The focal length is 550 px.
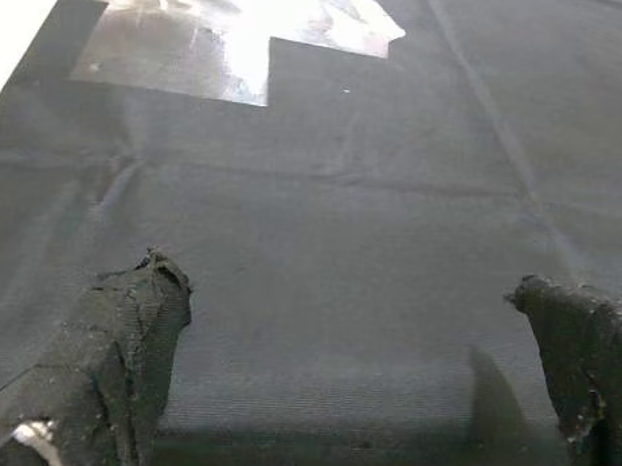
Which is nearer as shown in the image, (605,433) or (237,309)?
(605,433)

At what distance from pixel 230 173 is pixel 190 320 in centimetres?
5.1

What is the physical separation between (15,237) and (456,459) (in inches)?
4.38

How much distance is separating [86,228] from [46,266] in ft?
0.043

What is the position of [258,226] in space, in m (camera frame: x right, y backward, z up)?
(-0.014, -0.146, 0.002)

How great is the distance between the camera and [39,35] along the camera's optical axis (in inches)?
7.09

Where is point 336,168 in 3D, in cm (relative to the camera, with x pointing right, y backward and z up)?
(0.8, -16.9, 2.0)

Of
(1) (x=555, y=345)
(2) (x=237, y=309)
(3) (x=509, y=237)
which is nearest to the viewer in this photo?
(1) (x=555, y=345)

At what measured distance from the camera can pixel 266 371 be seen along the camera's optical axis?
119mm

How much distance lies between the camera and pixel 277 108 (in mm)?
183

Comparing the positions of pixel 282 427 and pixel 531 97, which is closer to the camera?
pixel 282 427

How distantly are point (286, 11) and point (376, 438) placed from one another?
180mm

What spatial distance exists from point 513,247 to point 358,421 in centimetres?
7.8

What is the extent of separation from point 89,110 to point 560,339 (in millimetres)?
138

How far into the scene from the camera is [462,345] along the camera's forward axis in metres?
0.135

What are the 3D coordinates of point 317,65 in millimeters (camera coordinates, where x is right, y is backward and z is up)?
(3, -207, 64)

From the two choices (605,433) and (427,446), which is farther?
(427,446)

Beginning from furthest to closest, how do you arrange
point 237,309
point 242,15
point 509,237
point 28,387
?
point 242,15 > point 509,237 > point 237,309 > point 28,387

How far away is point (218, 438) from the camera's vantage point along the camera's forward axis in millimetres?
109

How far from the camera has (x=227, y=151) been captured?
0.163 meters

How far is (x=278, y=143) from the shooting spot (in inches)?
6.74

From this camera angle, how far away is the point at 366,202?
16.2 cm

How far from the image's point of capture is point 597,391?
79 mm
